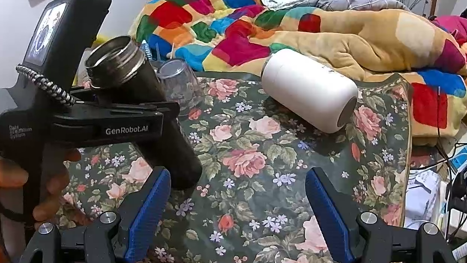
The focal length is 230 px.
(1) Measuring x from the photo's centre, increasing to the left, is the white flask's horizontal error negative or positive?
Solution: Negative.
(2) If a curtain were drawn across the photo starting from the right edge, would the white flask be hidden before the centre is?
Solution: Yes.
